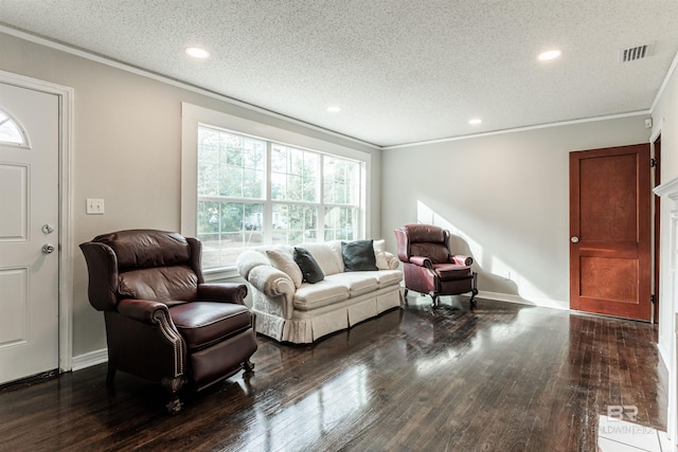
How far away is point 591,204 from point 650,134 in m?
0.95

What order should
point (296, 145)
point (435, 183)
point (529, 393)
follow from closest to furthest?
point (529, 393) → point (296, 145) → point (435, 183)

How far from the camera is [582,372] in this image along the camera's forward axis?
2.72 m

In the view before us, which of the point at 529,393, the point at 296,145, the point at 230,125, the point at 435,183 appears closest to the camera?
the point at 529,393

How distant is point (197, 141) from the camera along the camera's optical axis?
11.6ft

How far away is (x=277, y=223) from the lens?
14.7 feet

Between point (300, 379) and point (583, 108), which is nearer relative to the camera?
point (300, 379)

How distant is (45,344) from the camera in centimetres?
262

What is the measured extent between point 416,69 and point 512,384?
8.40 feet

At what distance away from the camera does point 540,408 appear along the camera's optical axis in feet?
7.22

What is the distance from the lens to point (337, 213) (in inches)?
218

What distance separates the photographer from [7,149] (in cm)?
244

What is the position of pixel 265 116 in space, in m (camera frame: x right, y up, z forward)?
(-0.87, 1.28, 4.25)

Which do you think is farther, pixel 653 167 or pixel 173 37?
pixel 653 167

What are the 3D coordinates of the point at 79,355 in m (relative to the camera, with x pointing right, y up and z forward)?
(-1.99, -0.99, 2.78)

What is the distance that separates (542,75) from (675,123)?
3.51 ft

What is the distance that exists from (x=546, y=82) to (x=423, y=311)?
2.81m

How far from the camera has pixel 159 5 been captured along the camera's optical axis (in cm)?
220

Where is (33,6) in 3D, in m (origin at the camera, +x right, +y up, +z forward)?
(-1.87, 1.34, 2.21)

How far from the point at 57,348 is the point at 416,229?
420 centimetres

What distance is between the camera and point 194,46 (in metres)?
2.70

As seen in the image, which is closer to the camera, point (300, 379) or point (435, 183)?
point (300, 379)

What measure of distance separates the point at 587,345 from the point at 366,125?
3.52 m
